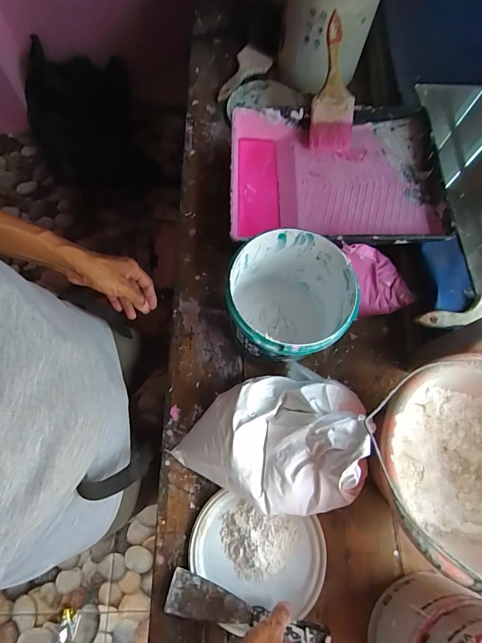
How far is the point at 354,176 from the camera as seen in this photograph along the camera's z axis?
25.73 inches

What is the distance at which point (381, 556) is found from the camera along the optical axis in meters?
0.498

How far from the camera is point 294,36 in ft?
2.395

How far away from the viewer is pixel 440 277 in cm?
56.0

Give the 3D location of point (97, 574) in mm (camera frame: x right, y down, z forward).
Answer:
(-444, 785, 1101)

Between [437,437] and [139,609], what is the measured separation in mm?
1082

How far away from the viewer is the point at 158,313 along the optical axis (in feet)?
4.299

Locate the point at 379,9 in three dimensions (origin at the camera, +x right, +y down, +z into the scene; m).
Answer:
(0.287, -0.648, 0.739)

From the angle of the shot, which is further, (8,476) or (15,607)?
(15,607)

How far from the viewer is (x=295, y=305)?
2.015ft

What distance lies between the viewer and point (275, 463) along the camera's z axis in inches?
17.36

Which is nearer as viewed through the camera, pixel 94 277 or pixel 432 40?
pixel 94 277

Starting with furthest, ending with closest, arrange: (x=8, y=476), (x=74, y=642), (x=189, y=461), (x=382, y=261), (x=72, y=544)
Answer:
1. (x=74, y=642)
2. (x=382, y=261)
3. (x=189, y=461)
4. (x=72, y=544)
5. (x=8, y=476)

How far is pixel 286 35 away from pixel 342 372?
2.270ft

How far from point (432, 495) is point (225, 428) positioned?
30.2 cm

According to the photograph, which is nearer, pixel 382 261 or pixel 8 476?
pixel 8 476

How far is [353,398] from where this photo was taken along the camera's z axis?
0.489 metres

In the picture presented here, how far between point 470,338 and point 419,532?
0.738ft

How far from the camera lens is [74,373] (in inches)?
11.82

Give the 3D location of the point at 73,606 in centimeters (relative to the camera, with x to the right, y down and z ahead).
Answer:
(-50.8, 86.2, 107.5)

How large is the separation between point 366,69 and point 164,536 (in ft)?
3.371

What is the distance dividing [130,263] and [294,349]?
10.09 inches

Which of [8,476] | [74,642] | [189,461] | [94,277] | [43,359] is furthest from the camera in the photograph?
[74,642]
